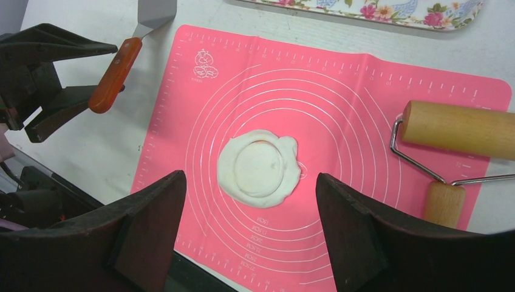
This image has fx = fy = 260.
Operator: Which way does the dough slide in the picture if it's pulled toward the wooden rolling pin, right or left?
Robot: right
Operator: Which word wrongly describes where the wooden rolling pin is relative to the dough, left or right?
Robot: left
